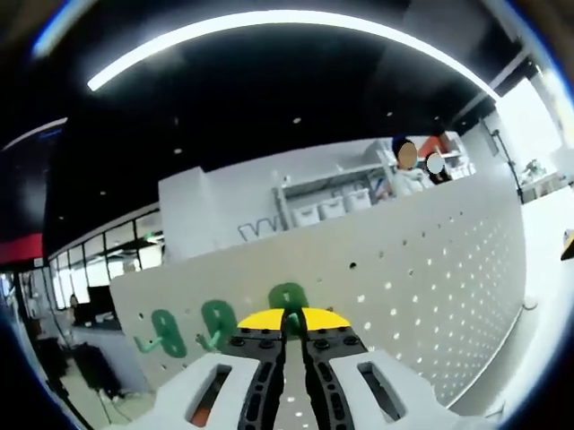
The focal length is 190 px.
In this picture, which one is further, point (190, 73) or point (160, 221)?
point (160, 221)

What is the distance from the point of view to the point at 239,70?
1.38m

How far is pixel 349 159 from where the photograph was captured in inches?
114.75

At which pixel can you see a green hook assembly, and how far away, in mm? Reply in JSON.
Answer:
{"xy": [290, 299], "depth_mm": 121}

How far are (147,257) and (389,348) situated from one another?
152.33 inches

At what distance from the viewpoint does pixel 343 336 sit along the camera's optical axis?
6.9 centimetres

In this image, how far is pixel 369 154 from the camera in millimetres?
2712

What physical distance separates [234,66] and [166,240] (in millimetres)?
2269

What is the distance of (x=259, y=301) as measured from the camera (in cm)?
12.1

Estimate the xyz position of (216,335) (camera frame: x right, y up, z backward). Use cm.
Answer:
(-5.2, -8.4, -11.1)

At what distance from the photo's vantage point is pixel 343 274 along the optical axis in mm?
129

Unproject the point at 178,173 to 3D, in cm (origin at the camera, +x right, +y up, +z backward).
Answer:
(-164.8, 68.2, -244.0)

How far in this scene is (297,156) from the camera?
284.1cm

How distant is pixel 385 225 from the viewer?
137mm

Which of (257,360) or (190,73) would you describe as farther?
(190,73)

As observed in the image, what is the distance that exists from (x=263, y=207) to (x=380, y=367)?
266.1 cm

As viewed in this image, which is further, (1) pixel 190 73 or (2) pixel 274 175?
(2) pixel 274 175

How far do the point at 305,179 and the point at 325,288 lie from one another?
6.944 feet

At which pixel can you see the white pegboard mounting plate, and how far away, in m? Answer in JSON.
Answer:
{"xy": [421, 279], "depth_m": 0.132}
